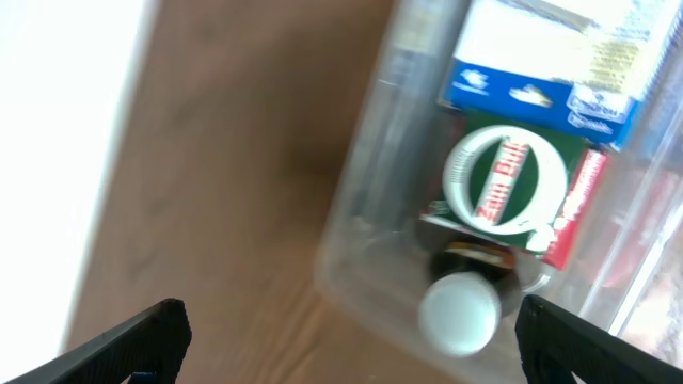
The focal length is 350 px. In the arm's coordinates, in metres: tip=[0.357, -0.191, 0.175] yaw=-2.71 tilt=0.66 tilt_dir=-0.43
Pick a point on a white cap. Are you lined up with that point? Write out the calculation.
White cap: pixel (459, 313)
Where the gripper would land, going straight down: (454, 243)
Error right in the picture ≈ 0.022 m
Error up in the picture ≈ -0.018 m
Picture right, in the arm's axes = (cos(yaw), sin(yaw)) = (cos(-2.71), sin(-2.71)) = (-0.908, -0.418)
Picture up, in the arm's axes = (-sin(yaw), cos(yaw)) = (0.418, -0.908)
Move = error right * picture right + error up * picture up = 0.022 * (-0.908, -0.418) + (-0.018) * (0.418, -0.908) = (-0.028, 0.007) m
Target = tip + move = (0.357, -0.191) + (-0.028, 0.007) = (0.329, -0.184) m
Length of the move = sqrt((-0.028)^2 + 0.007^2) = 0.029 m
Lined up (within 0.02 m)? 0.029 >= 0.02, so no
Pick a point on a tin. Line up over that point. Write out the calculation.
Tin: pixel (504, 177)
Where the gripper would land, going straight down: (454, 243)
Error right in the picture ≈ 0.037 m
Error up in the picture ≈ 0.045 m
Picture right, in the arm's axes = (cos(yaw), sin(yaw)) = (cos(-2.71), sin(-2.71)) = (-0.908, -0.418)
Picture up, in the arm's axes = (-sin(yaw), cos(yaw)) = (0.418, -0.908)
Move = error right * picture right + error up * picture up = 0.037 * (-0.908, -0.418) + 0.045 * (0.418, -0.908) = (-0.015, -0.056) m
Target = tip + move = (0.357, -0.191) + (-0.015, -0.056) = (0.342, -0.247) m
Length of the move = sqrt((-0.015)^2 + (-0.056)^2) = 0.058 m
Lined up before moving (within 0.02 m)? 0.058 >= 0.02, so no
